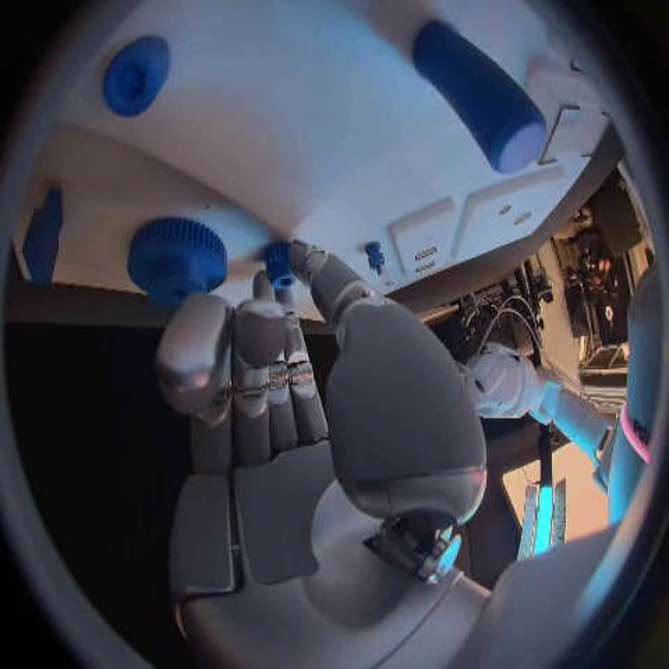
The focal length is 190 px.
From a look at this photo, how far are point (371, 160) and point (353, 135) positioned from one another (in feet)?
0.057

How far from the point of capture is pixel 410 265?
18.7 cm

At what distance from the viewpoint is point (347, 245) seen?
0.475 feet

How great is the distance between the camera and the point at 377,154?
2.89 inches

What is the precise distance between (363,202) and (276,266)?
0.204 ft

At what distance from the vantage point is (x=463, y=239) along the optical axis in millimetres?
152

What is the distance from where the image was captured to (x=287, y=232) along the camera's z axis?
11.2 centimetres

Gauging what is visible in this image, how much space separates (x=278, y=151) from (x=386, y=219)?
0.087 meters

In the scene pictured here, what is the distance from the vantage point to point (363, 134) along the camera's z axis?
64 millimetres

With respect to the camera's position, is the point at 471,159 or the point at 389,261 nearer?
the point at 471,159

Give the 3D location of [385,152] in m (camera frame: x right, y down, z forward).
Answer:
(0.028, -0.070, 0.073)

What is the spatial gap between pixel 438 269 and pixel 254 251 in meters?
0.231

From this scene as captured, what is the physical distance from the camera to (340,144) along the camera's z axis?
66 mm

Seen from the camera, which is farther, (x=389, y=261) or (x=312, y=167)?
(x=389, y=261)

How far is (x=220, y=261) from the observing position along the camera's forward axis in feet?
0.312

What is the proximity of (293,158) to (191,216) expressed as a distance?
56 millimetres

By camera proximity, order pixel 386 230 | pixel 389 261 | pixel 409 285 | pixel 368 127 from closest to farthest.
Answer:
pixel 368 127
pixel 386 230
pixel 389 261
pixel 409 285

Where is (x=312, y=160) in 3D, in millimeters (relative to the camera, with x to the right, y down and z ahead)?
(-7, -62, 71)

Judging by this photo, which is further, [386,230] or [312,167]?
[386,230]

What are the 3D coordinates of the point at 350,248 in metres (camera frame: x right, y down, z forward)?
(0.019, -0.056, 0.149)

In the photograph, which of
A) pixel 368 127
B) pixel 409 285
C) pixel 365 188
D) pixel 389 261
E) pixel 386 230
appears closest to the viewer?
pixel 368 127

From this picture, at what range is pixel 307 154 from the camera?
0.067 metres

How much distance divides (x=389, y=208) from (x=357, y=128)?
5.9cm
